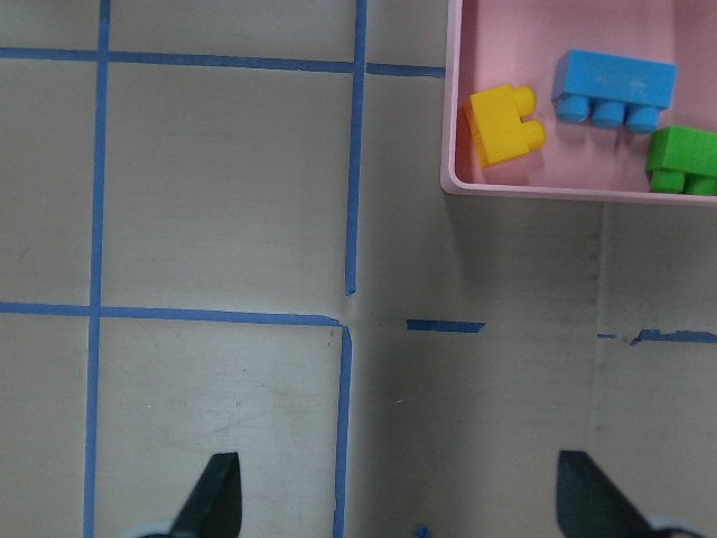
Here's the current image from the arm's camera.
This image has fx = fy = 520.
<question>Give the depth of the point at (x=623, y=174) relative to the camera.
(A) 48.8 centimetres (B) 32.1 centimetres (C) 13.9 centimetres (D) 21.1 centimetres</question>
<answer>A</answer>
<question>In this picture, how far from the camera is the point at (x=409, y=170)?
(A) 70.6 centimetres (B) 48.9 centimetres</question>
<answer>B</answer>
<question>How far is the point at (x=523, y=433) from where the picture was taken?
(A) 32.6 centimetres (B) 49.8 centimetres</question>
<answer>B</answer>
<question>How far does the camera sit from the point at (x=477, y=133)?
(A) 46.2 centimetres (B) 66.1 centimetres</question>
<answer>A</answer>
<question>Straight-line distance, the point at (x=617, y=411) to the point at (x=409, y=170)?
(A) 30.5 centimetres (B) 15.4 centimetres (C) 42.9 centimetres (D) 21.6 centimetres</question>
<answer>A</answer>
